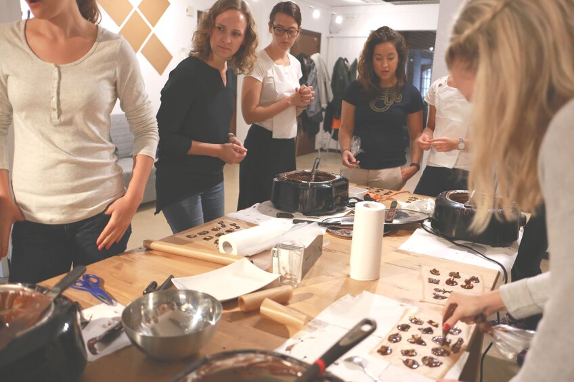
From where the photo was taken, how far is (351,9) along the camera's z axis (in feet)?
27.2

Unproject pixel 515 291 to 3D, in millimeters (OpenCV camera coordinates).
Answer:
(533, 235, 1085)

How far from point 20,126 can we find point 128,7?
3.84 metres

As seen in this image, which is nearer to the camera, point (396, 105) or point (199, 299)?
point (199, 299)

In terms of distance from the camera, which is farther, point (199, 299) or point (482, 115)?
point (199, 299)

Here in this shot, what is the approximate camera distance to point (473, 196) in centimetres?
165

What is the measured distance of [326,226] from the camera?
186cm

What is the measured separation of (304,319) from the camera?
1098 mm

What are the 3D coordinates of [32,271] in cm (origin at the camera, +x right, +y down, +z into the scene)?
(-79, 25, 145)

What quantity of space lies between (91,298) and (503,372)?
2090 millimetres

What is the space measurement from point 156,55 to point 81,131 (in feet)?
13.5

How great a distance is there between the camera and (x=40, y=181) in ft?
4.69

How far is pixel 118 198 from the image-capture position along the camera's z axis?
62.1 inches

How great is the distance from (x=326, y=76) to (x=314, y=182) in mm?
6319

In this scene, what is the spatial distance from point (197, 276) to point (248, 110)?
4.95 ft

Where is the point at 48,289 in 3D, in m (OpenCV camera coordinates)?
(-0.45, 0.19, 0.88)

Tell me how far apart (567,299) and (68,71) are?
4.58 ft

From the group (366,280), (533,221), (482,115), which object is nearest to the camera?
(482,115)

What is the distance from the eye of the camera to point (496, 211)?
154cm

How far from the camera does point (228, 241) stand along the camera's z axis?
1.52 meters

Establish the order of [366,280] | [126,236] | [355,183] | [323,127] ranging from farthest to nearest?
[323,127] > [355,183] > [126,236] > [366,280]

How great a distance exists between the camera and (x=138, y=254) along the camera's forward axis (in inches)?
59.1

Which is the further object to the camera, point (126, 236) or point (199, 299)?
point (126, 236)
